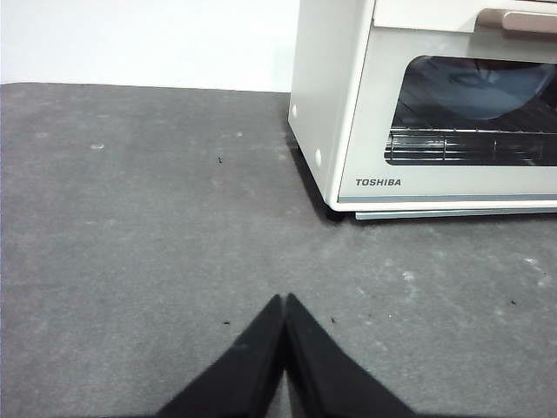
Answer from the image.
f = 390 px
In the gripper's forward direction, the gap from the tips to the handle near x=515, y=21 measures 17 cm.
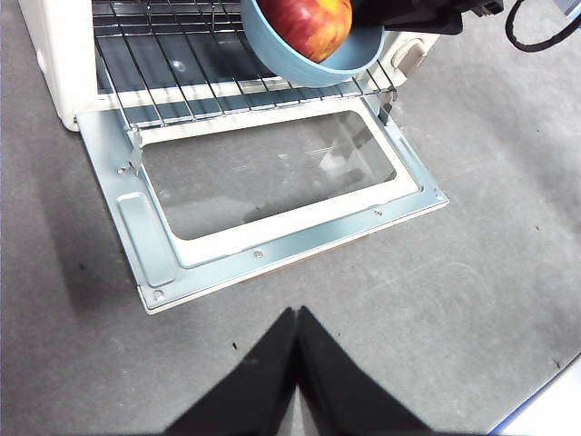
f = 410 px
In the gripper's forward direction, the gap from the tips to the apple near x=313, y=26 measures 22 cm.
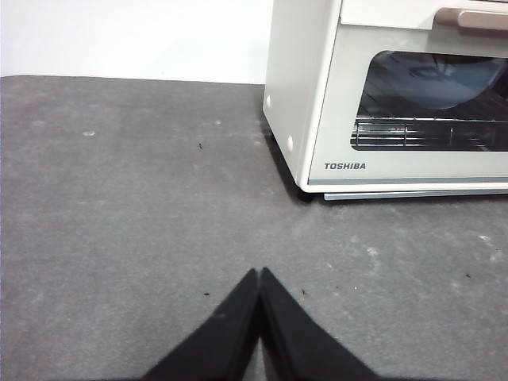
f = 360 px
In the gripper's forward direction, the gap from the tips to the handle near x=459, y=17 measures 17 cm.
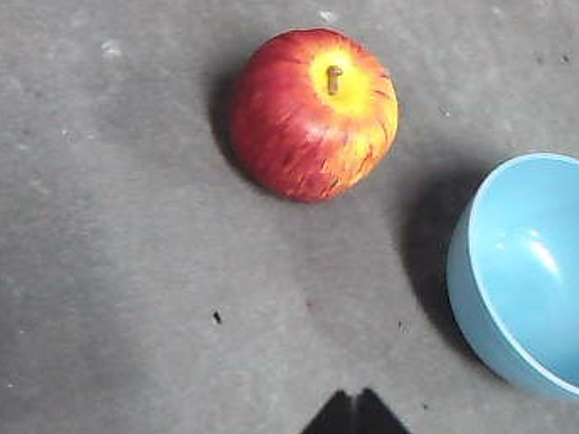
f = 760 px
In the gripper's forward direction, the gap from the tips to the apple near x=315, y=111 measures 21 cm.
